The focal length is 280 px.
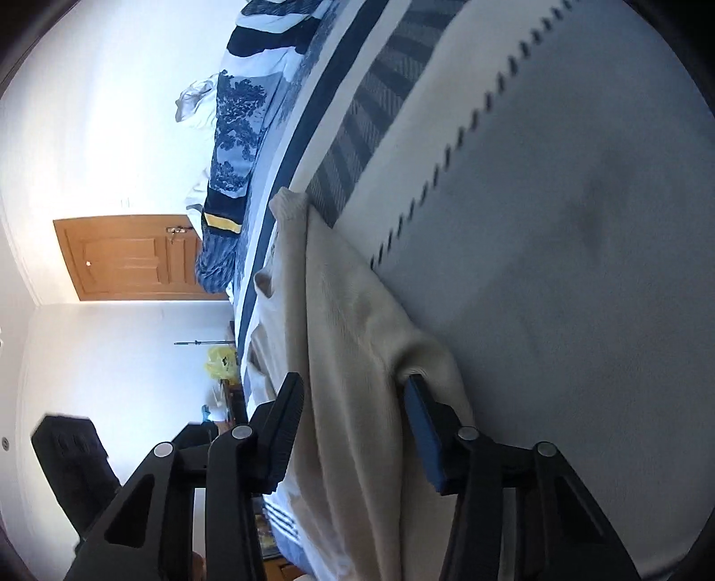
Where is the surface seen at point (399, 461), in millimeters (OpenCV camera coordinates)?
(25, 81, 128)

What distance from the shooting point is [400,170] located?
16.5cm

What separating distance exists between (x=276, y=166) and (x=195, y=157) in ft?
4.831

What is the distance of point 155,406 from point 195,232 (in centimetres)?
143.4

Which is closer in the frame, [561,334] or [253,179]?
[561,334]

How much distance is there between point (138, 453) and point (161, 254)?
1639 millimetres

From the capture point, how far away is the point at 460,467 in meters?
0.069

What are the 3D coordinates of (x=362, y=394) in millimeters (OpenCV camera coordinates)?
(5, 46, 143)

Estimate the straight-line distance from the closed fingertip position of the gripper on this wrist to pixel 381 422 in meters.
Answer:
0.027

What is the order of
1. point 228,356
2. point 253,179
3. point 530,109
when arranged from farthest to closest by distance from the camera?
point 228,356 → point 253,179 → point 530,109

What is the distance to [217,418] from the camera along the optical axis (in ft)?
5.454

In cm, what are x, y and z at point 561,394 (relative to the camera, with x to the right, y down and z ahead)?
(8.2, 3.4, 8.1)

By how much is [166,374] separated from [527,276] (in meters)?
2.488

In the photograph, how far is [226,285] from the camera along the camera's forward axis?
3.606 ft

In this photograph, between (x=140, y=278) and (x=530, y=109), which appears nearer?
(x=530, y=109)

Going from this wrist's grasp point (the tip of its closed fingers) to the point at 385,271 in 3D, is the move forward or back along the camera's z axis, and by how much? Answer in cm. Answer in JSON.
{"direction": "forward", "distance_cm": 5.1}

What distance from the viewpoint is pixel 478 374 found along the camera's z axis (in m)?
0.118

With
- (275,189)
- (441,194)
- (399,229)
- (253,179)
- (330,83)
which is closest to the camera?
(441,194)

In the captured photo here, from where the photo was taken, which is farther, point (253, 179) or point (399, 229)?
point (253, 179)

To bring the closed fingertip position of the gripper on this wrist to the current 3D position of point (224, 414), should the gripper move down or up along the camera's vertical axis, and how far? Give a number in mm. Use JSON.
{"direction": "down", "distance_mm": 700}

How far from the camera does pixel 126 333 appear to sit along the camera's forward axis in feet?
6.153

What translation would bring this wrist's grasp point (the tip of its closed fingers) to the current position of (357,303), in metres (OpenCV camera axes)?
(0.002, -0.039, 0.039)

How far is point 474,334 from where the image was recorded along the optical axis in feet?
0.397

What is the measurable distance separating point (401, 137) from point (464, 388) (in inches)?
6.41

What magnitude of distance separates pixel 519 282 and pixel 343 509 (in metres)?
0.161

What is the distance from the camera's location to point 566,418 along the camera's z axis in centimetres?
7.8

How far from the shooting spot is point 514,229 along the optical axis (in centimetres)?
10.0
